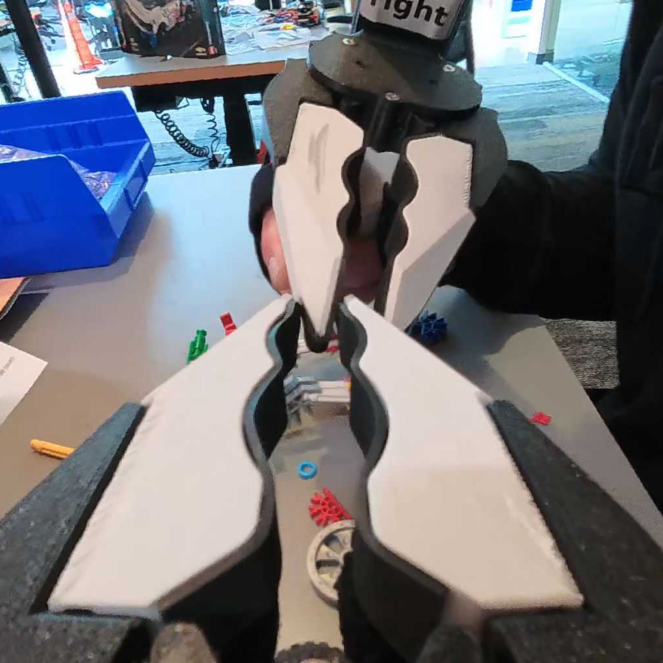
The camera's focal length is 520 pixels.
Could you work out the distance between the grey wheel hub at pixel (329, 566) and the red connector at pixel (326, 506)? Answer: 29 mm
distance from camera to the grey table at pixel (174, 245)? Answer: 496 mm
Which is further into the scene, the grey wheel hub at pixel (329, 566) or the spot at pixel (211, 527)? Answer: the grey wheel hub at pixel (329, 566)
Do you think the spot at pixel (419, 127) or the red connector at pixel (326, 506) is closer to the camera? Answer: the spot at pixel (419, 127)
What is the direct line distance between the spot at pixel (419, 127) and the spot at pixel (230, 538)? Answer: 179 mm
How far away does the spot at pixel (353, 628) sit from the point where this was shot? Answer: 200 mm
